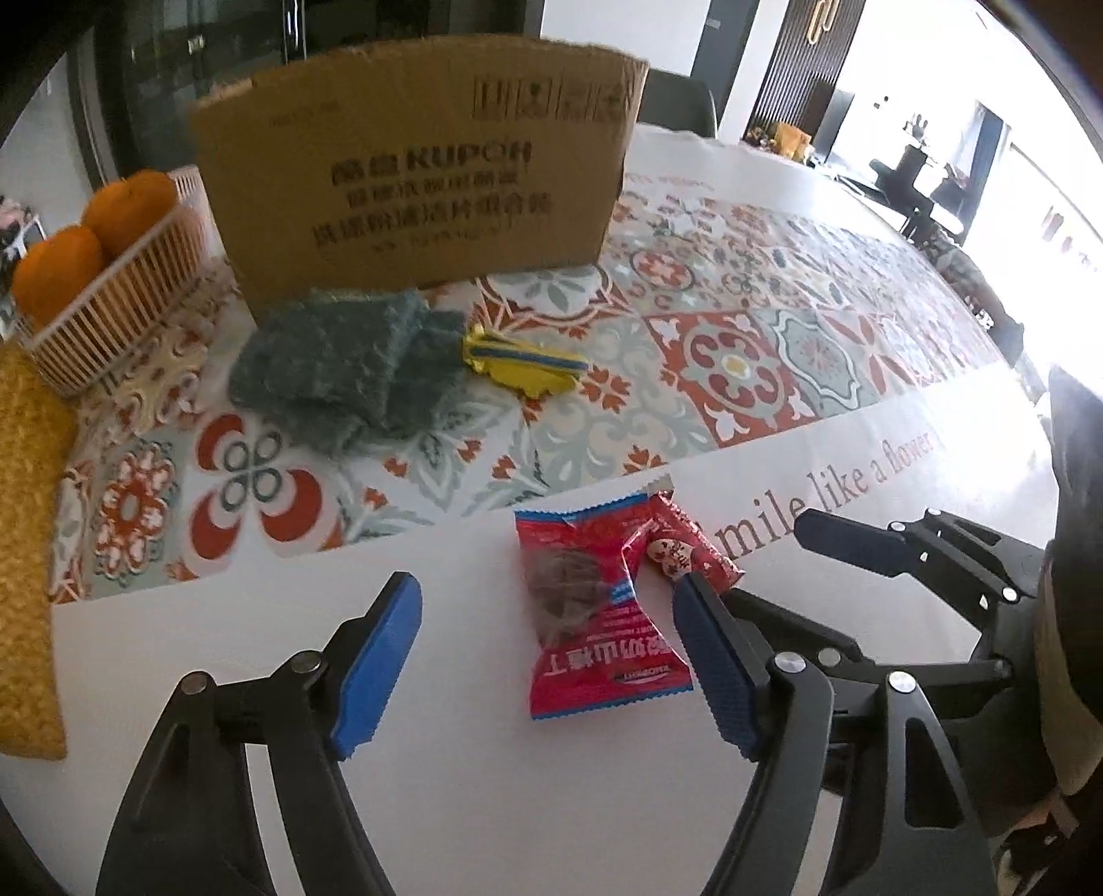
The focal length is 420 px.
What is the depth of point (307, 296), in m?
0.19
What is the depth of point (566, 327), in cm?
23.6
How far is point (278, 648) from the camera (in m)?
0.14
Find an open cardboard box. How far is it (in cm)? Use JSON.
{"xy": [428, 180], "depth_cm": 17.3}
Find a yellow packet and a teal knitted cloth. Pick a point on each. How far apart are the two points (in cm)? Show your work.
Yellow packet: at (524, 362), depth ≈ 18.5 cm
Teal knitted cloth: at (345, 359), depth ≈ 17.3 cm
Difference across the image ≈ 8.2 cm
Depth difference = 18.5 - 17.3 = 1.2 cm
Total distance = √(difference across the image² + depth difference²) = √(8.2² + 1.2²) = 8.3 cm
